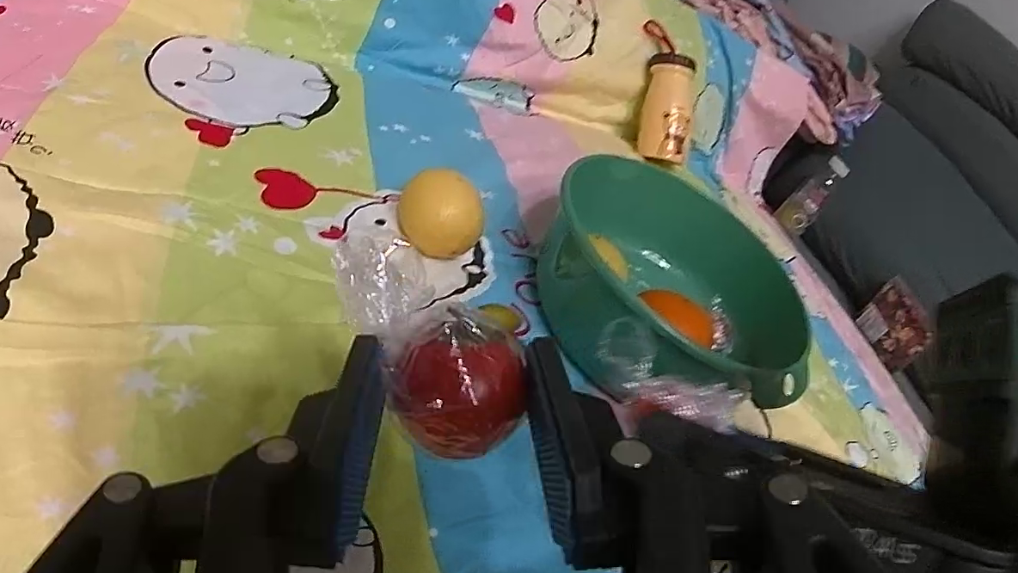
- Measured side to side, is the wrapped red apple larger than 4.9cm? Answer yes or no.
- No
